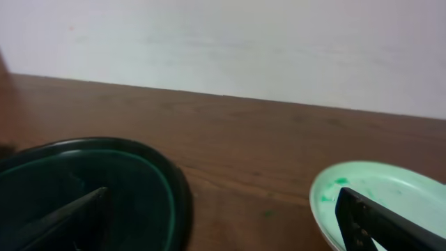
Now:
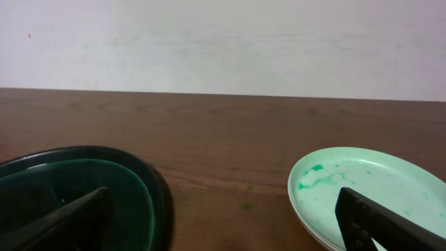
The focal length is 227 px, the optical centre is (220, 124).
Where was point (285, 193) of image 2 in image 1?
[306, 204]
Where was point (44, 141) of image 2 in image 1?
[75, 129]
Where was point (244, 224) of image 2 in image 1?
[263, 231]
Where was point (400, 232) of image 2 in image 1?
on the gripper
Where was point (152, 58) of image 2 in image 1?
[180, 57]
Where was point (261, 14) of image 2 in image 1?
[293, 21]
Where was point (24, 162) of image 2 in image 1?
[56, 148]
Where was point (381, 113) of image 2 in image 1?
[414, 131]
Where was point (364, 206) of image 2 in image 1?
on the gripper
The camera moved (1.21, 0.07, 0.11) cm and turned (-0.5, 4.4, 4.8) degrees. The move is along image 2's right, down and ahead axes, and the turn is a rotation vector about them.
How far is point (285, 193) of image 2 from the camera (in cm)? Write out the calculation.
In image 1: (306, 204)
Lens distortion: small
With the camera's turn undone = (306, 204) rotated by (0.5, -4.4, -4.8) degrees = (292, 193)
Shift in x = 292 - 285 = 7 px, too small to triangulate
Depth by eye ≈ 31.7 cm
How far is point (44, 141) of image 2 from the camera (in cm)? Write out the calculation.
In image 1: (75, 129)
Lens distortion: small
With the camera's turn undone = (75, 129) rotated by (0.5, -4.4, -4.8) degrees = (50, 141)
Shift in x = 50 - 44 = 6 px, too small to triangulate
Depth by eye ≈ 47.1 cm
